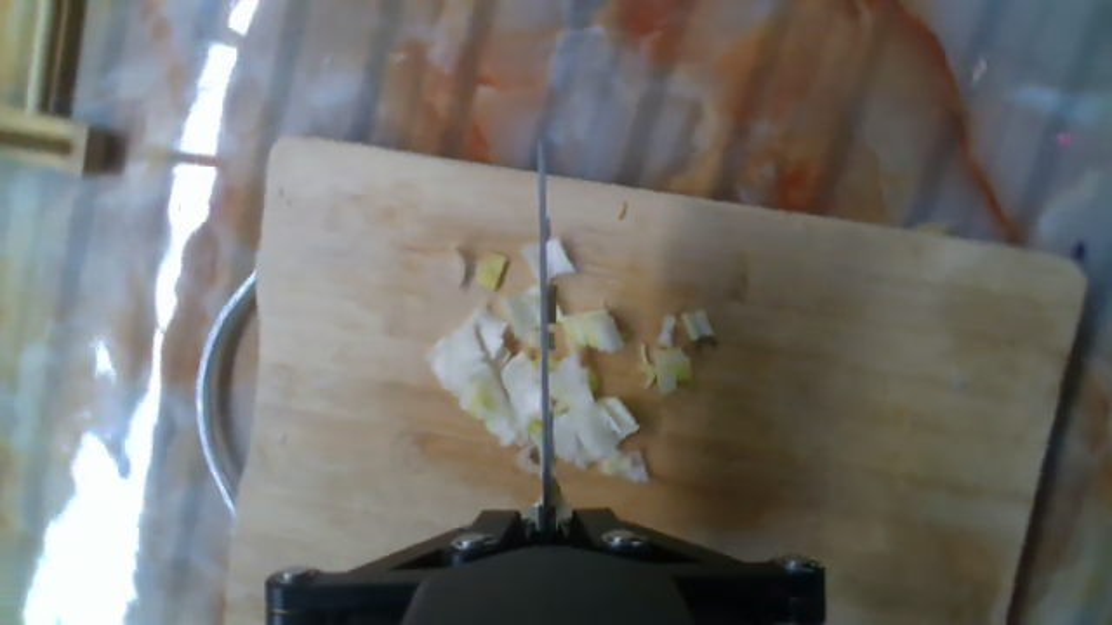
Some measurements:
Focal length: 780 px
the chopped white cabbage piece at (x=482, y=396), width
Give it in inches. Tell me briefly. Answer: 0.8 inches wide.
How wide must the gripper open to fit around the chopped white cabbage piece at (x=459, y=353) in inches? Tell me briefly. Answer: Something like 1.0 inches.
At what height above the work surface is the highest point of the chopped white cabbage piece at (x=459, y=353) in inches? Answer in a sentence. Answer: It reaches 0.8 inches.
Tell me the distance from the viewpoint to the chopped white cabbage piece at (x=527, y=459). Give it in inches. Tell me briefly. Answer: 13.3 inches or so.
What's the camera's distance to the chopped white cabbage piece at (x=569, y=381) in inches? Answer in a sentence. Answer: It's about 12.9 inches away.
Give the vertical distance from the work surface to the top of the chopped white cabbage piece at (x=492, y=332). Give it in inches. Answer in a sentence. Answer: Its top is 0.8 inches up.
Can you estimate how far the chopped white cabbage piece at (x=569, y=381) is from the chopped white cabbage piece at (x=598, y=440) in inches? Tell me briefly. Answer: Looks like 1.1 inches.
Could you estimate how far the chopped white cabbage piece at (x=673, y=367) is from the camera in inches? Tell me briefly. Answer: About 12.6 inches from the camera.
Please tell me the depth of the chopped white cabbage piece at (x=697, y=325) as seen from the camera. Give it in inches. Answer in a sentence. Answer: It's about 12.7 inches away.
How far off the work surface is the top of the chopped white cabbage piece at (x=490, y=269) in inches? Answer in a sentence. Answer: It reaches 0.7 inches.
